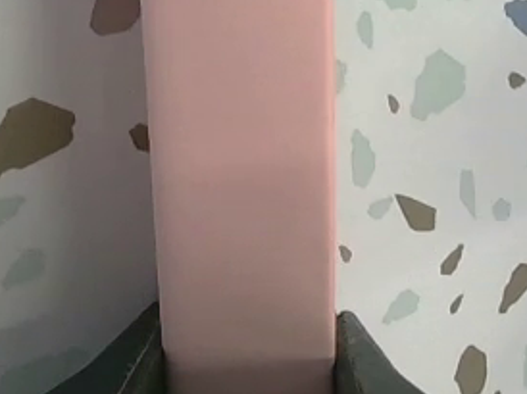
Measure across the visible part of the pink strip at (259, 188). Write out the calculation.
Real size ≈ 2.7 cm
Edge pixels: (153, 191), (334, 187)
Size in the image = √((334 − 153)² + (191 − 187)²) = 181 px
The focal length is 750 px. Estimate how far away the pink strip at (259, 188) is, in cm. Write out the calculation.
Distance from the camera = focal length × real size / size in the image = 750 × 2.7 / 181 = 11.2 cm
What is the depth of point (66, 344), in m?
0.140
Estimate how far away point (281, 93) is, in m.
0.108
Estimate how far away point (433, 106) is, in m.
0.193
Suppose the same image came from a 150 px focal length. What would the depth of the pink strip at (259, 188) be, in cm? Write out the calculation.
Distance from the camera = focal length × real size / size in the image = 150 × 2.7 / 181 = 2.2 cm
